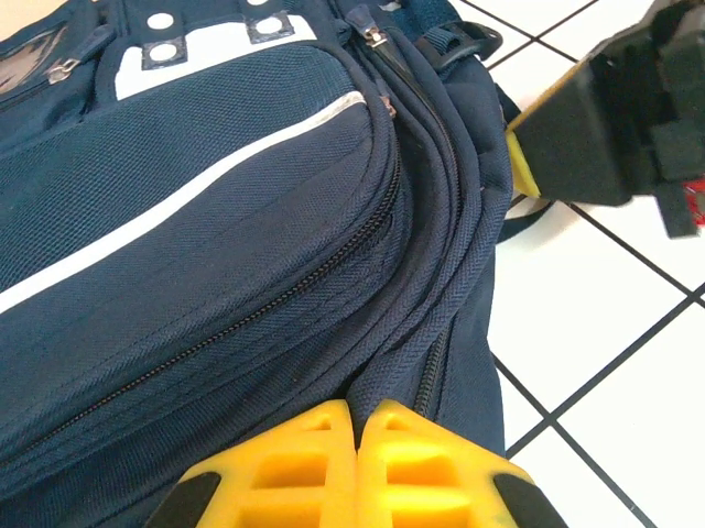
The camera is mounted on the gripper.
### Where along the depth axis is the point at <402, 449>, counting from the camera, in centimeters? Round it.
I'd estimate 7 centimeters.

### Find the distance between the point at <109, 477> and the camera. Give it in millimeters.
Somewhere near 104 millimeters.

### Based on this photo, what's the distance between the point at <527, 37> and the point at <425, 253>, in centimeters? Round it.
Looks like 30 centimeters.

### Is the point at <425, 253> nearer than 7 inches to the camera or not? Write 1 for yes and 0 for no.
1

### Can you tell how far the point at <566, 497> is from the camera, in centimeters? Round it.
It's roughly 19 centimeters from the lens.

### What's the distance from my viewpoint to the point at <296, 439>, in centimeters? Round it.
The depth is 7 centimeters.

